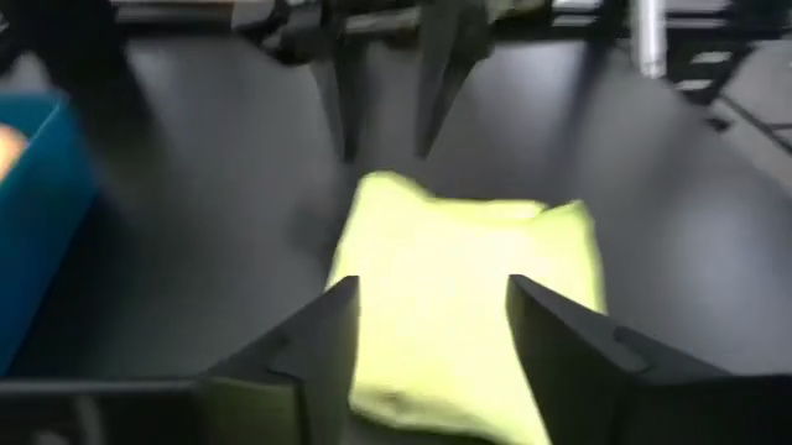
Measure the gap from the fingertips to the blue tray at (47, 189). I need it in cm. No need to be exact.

25 cm

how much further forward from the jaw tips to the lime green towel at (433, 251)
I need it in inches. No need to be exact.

6 in

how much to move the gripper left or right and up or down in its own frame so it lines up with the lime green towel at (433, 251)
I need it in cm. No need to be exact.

right 1 cm; down 5 cm

